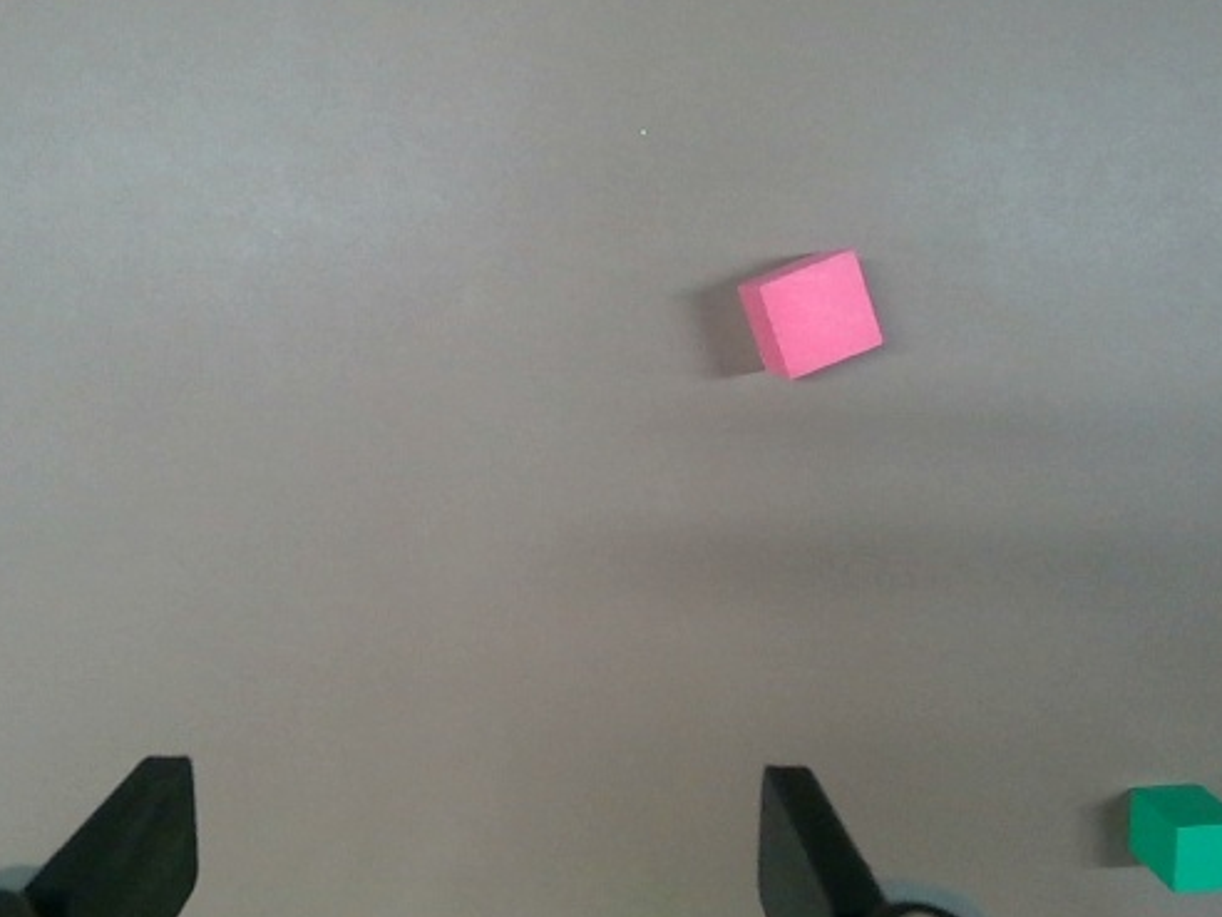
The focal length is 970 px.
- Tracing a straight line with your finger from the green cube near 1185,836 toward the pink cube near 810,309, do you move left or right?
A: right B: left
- B
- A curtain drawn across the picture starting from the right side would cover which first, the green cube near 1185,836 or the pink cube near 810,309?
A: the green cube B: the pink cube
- A
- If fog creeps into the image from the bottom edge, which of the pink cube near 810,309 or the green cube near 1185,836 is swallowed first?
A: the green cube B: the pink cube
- A
